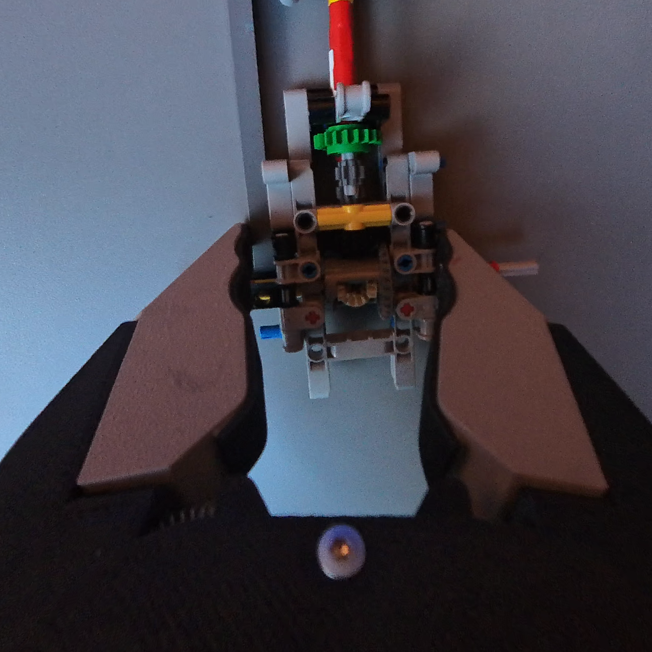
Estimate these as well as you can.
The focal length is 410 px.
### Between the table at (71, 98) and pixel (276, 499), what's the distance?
The distance is about 0.173 m.

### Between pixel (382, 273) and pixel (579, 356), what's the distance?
The distance is about 0.066 m.

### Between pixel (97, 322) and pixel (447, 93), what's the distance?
The distance is about 0.157 m.

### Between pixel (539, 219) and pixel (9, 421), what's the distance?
The distance is about 0.222 m.

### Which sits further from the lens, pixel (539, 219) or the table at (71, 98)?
Pixel (539, 219) lies farther out.

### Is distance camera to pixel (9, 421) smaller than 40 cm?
Yes

